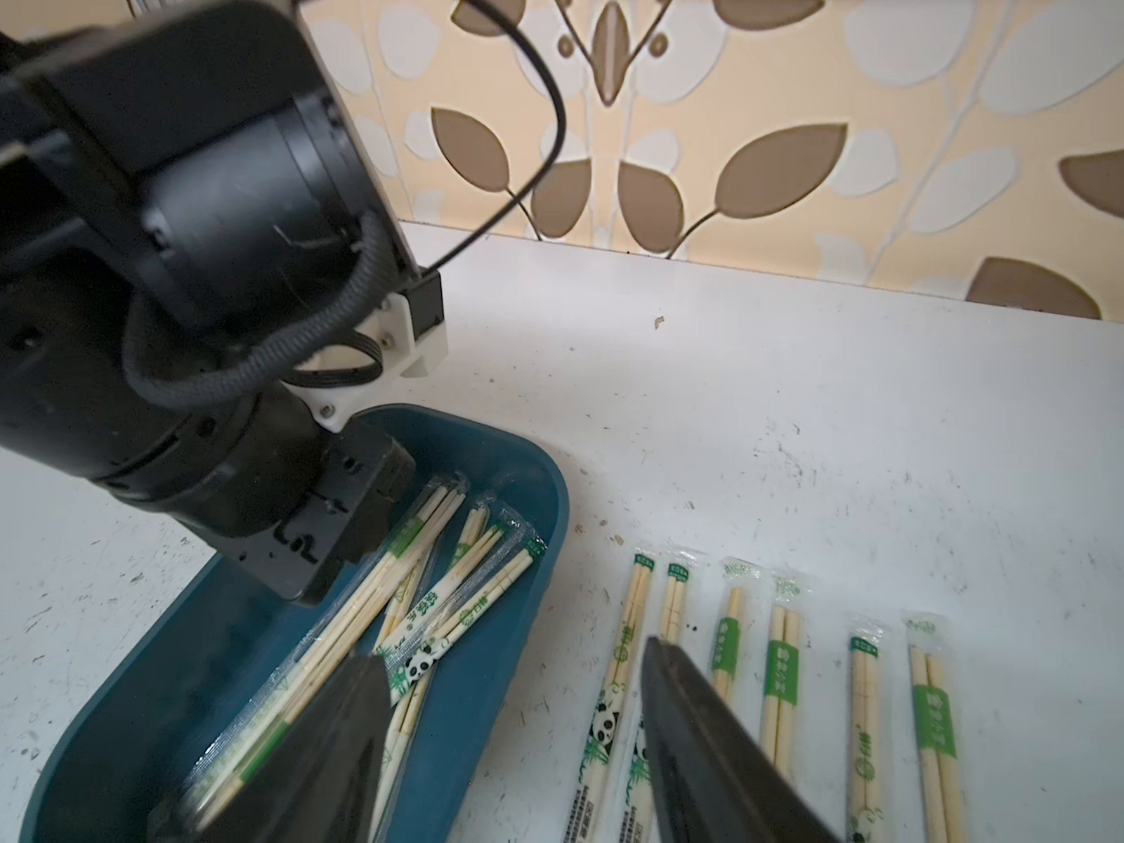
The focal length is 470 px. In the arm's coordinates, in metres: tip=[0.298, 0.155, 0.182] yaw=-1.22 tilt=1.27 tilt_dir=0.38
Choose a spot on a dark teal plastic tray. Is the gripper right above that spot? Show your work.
Dark teal plastic tray: pixel (225, 630)
Where the gripper would land: (546, 824)
Error right in the picture ≈ -0.171 m
Error up in the picture ≈ 0.074 m
Picture right, in the arm's axes = (cos(yaw), sin(yaw)) = (cos(-1.22), sin(-1.22)) = (0.344, -0.939)
Picture up, in the arm's axes = (-sin(yaw), cos(yaw)) = (0.939, 0.344)
Move = error right × picture right + error up × picture up = -0.171 × (0.344, -0.939) + 0.074 × (0.939, 0.344) = (0.011, 0.186) m
New position = tip + move = (0.298, 0.155) + (0.011, 0.186) = (0.309, 0.341) m
Distance to move = √(0.011² + 0.186²) = 0.186 m
Lined up (within 0.02 m)? 0.186 ≥ 0.02, so no
